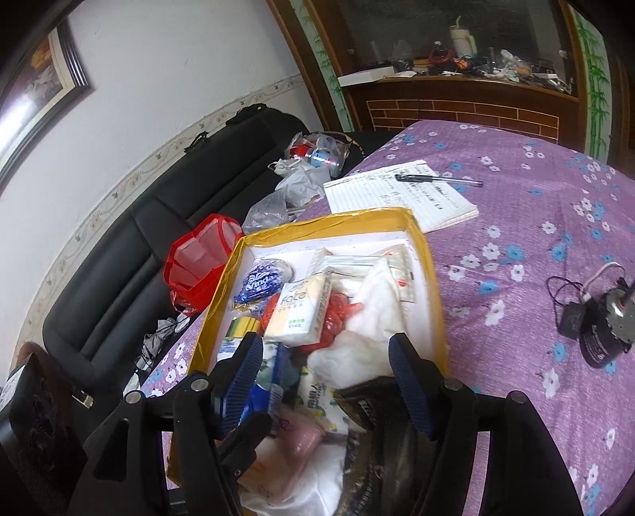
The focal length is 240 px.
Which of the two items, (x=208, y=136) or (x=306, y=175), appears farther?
(x=208, y=136)

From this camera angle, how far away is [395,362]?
10.3 cm

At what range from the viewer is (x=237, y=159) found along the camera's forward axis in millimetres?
1043

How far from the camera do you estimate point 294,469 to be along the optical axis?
12.9cm

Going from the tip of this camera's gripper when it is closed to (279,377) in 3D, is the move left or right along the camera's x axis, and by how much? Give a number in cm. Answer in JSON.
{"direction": "left", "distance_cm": 3.2}

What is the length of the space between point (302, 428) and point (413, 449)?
76 millimetres

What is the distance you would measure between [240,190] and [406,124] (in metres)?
0.881

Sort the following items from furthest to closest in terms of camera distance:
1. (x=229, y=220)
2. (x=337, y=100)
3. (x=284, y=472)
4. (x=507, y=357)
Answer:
(x=337, y=100) → (x=229, y=220) → (x=507, y=357) → (x=284, y=472)

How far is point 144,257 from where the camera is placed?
82.3cm

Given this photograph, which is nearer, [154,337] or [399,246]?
[399,246]

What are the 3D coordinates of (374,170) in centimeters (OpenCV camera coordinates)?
(8.8, -17.7, 39.1)

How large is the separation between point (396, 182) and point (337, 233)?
15.8 cm

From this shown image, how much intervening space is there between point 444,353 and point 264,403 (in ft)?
0.415

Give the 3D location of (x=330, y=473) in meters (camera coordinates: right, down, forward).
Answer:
(0.004, 0.141, 0.129)

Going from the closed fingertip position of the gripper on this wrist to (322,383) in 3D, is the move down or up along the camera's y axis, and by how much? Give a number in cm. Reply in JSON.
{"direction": "down", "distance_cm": 5.0}

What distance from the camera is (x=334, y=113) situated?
1.371 metres

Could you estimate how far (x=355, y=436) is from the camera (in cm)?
13.7

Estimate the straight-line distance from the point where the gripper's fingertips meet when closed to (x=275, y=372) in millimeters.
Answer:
54

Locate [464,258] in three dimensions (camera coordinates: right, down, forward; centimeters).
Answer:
(15.8, -1.6, 24.1)

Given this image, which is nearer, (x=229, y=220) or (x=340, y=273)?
(x=340, y=273)

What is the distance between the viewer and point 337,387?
0.168m

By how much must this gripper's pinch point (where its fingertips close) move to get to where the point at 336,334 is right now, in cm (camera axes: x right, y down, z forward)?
(0.9, 1.5, 7.2)

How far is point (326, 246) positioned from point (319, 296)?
111mm

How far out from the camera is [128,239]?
77.8 centimetres

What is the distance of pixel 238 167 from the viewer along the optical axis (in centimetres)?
105.0

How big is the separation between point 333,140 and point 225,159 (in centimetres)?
51.9

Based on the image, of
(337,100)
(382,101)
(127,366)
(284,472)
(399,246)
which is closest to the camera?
(284,472)
